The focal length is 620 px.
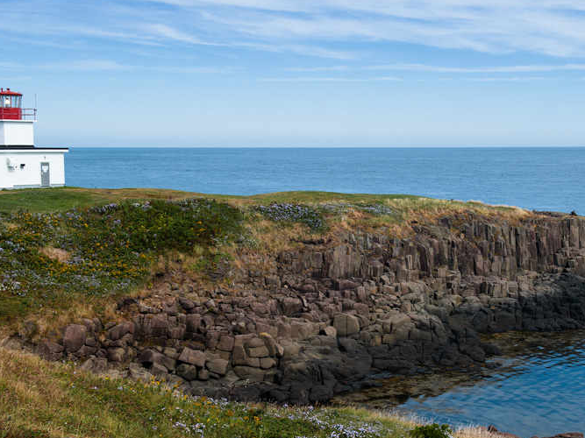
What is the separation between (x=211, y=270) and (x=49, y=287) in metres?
8.15

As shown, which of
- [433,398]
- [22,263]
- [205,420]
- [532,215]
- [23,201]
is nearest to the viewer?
[205,420]

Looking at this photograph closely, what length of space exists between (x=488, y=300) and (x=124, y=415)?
89.7ft

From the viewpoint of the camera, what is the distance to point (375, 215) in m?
42.4

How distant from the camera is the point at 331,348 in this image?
28485mm

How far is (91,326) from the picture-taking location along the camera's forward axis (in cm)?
2691

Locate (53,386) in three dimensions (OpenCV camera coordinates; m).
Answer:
(-5.76, 4.07, 15.01)

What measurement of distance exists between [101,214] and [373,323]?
680 inches

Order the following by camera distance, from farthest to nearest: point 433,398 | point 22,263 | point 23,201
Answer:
point 23,201 > point 22,263 > point 433,398

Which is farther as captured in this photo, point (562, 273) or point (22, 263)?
point (562, 273)

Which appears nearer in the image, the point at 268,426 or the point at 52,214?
the point at 268,426

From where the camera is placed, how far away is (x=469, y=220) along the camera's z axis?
43836 mm

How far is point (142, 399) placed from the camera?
1596 centimetres

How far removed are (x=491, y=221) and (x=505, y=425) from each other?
23530 millimetres

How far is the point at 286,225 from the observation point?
128 feet

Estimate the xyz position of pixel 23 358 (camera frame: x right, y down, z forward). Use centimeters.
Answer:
(-714, 373, 1656)

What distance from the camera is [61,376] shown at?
54.0 ft

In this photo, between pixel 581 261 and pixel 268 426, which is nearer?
pixel 268 426

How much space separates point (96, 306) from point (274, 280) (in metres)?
9.18

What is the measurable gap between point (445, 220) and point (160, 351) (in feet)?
78.6

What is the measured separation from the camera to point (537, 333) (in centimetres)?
3499

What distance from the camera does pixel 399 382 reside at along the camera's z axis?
2722 centimetres

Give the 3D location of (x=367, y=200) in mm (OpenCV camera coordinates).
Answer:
(5776, -1418, 47138)
